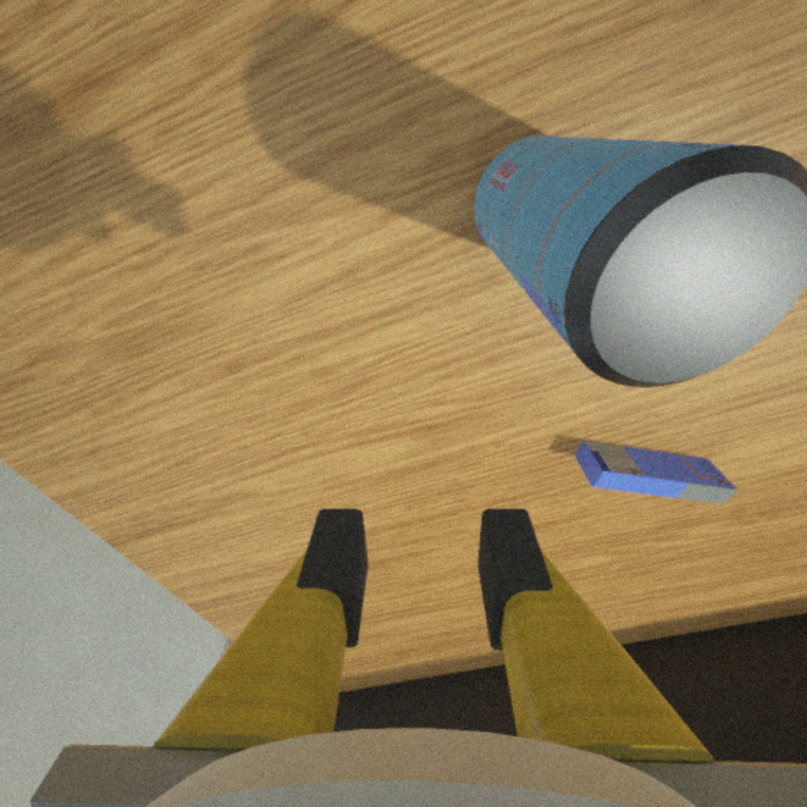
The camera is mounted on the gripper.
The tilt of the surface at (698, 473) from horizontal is 90 deg.
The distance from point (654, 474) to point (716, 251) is 22.8 cm.
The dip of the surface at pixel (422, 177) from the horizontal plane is 0 deg.
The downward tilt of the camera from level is 55 deg.
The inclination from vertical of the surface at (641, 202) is 45 deg.
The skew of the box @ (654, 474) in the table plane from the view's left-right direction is 11 deg.
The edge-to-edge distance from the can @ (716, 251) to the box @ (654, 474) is 14.2 cm.
